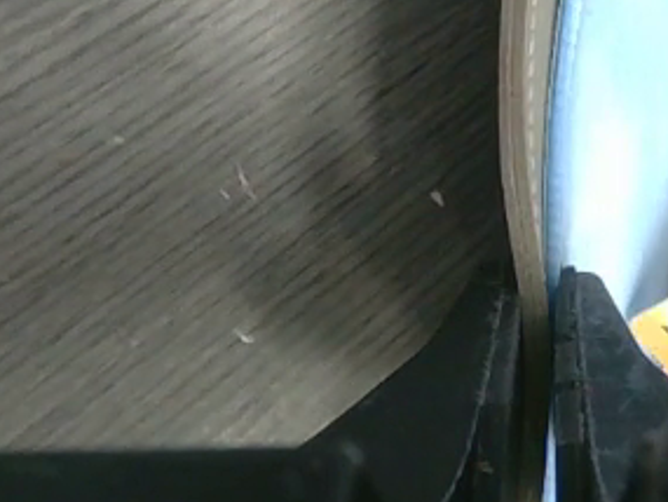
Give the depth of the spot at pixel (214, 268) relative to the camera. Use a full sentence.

The spot at pixel (214, 268) has a depth from the camera of 14.0 cm.

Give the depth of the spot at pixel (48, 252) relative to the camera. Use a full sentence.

The spot at pixel (48, 252) has a depth from the camera of 12.8 cm.

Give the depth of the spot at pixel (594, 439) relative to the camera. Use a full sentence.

The spot at pixel (594, 439) has a depth from the camera of 8.2 cm.

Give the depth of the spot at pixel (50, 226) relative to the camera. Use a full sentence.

The spot at pixel (50, 226) has a depth from the camera of 12.7 cm.

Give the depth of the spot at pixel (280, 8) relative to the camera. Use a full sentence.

The spot at pixel (280, 8) has a depth from the camera of 12.9 cm.

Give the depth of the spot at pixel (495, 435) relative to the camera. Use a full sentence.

The spot at pixel (495, 435) has a depth from the camera of 10.0 cm.

